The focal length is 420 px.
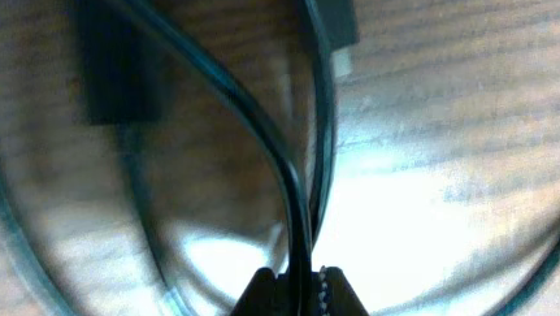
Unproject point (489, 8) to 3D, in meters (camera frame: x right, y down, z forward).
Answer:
(0.046, -0.033, 0.088)

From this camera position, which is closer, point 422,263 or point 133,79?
point 133,79

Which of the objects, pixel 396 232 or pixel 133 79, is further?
pixel 396 232

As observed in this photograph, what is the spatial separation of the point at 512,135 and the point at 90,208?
10.4 centimetres

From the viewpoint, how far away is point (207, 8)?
0.272 ft

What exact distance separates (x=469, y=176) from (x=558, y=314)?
6.7 centimetres

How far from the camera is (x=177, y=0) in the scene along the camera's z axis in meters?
0.082

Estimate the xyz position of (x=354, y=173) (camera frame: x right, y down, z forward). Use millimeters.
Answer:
(18, 4, 103)

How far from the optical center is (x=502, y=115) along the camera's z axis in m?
0.100

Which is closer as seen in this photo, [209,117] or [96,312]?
[209,117]

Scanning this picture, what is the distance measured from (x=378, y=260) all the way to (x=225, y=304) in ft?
0.142

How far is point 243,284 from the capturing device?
0.114m

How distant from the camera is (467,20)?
0.089 meters

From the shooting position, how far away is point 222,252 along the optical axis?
109 mm

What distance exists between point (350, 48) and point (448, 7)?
0.075ft

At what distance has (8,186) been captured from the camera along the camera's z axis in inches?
3.76

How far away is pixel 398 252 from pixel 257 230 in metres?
0.039

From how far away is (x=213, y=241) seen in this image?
10.7 centimetres

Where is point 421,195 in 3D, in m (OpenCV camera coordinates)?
(0.037, 0.010, 0.108)

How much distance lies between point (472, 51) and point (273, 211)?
0.195 ft

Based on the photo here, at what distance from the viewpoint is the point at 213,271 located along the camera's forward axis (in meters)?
0.111
